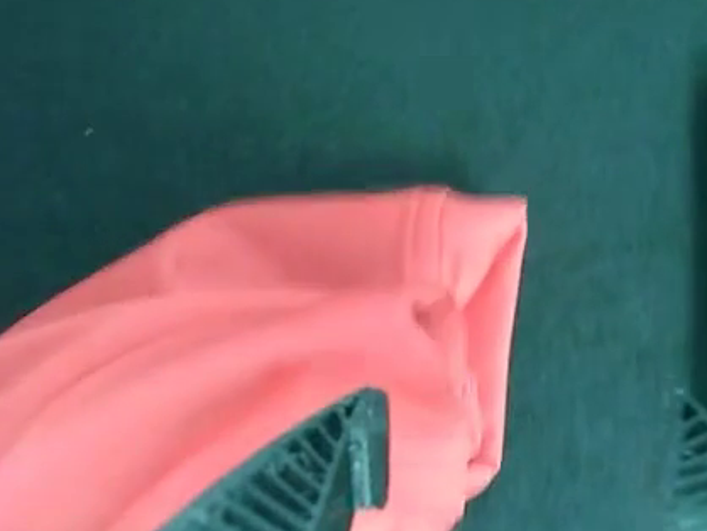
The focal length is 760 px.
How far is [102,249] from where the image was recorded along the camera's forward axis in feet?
0.759

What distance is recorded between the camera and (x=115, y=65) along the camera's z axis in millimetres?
233

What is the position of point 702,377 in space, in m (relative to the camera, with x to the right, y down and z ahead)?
(0.098, 0.032, 0.205)

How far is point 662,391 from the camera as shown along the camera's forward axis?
0.681 feet

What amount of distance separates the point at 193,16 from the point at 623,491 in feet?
0.603

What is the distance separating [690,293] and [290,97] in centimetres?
12.7

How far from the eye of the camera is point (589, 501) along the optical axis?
0.210 meters

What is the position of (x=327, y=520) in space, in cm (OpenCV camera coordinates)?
(-0.4, 3.6, 10.6)

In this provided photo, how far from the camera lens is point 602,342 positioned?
0.210 meters

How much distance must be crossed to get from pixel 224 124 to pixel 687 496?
0.171 m

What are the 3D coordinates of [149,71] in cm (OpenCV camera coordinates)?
(-5.8, -5.6, 23.2)

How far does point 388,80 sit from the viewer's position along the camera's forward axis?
222 millimetres

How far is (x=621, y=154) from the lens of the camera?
0.211m

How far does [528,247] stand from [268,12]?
0.101m

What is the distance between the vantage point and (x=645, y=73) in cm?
21.1

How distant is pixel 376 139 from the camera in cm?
22.2

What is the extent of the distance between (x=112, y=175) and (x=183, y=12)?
5.1cm
